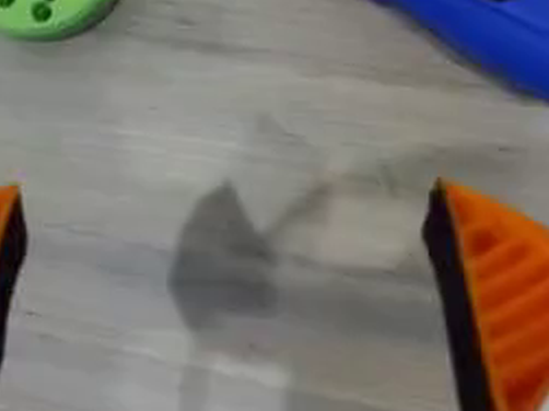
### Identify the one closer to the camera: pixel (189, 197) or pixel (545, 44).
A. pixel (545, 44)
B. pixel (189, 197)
A. pixel (545, 44)

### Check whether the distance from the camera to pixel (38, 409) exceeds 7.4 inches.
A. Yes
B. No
A. Yes

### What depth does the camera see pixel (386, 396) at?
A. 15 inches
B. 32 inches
A. 15 inches

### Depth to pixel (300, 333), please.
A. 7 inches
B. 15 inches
B. 15 inches

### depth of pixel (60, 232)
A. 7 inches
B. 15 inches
B. 15 inches

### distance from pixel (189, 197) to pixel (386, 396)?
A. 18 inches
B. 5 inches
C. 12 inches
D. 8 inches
B. 5 inches

